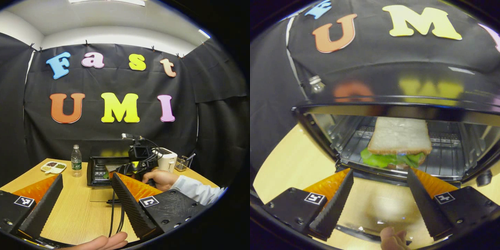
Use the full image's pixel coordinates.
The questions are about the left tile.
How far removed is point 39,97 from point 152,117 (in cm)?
103.5

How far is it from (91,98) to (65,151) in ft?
1.86

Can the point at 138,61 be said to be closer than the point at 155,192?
No

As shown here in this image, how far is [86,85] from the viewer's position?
34.71 inches

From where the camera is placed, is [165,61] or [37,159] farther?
[165,61]

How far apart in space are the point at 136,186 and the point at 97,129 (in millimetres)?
824

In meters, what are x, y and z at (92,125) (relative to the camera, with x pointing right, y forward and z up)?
(-0.265, 0.882, 0.002)

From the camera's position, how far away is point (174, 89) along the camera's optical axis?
3.291ft

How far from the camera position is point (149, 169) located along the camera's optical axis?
328 mm

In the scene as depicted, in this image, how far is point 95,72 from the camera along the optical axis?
35.61 inches

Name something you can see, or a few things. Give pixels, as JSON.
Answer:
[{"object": "wooden table", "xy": [76, 212]}, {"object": "electric oven", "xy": [106, 170]}]

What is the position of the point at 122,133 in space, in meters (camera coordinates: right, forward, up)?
(-0.023, 0.936, -0.077)

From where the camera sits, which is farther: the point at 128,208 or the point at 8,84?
the point at 8,84

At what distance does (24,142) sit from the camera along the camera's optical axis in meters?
0.65

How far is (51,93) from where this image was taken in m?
0.78

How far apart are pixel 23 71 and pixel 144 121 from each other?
1.23 metres

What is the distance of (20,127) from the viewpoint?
2.011 ft

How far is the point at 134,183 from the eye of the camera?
0.11 meters
